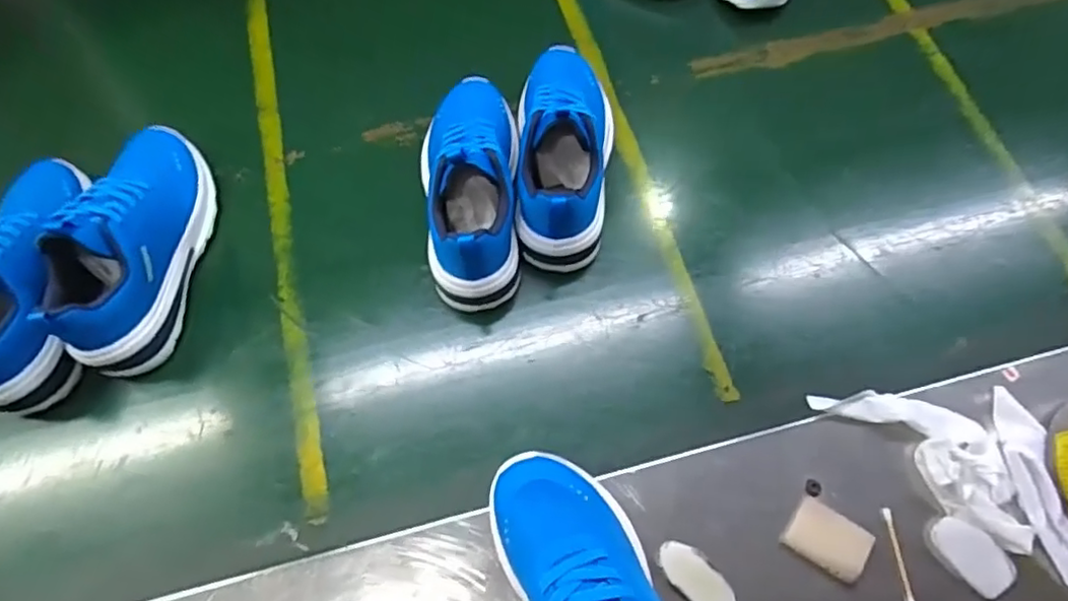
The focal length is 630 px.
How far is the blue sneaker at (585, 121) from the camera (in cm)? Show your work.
Edges: (567, 46), (562, 272)
Actual size parallel to the image plane ≈ 20.7 cm
Size in pixels = √((567 - 562)² + (272 - 46)²) = 226 px
Depth = focal length · actual size / size in pixels = 630 · 20.7 / 226 = 57.7 cm
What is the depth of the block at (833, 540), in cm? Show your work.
Edges: (792, 516), (866, 563)
Actual size parallel to the image plane ≈ 6.5 cm
Size in pixels = √((866 - 792)² + (563 - 516)²) = 88 px
Depth = focal length · actual size / size in pixels = 630 · 6.5 / 88 = 46.5 cm
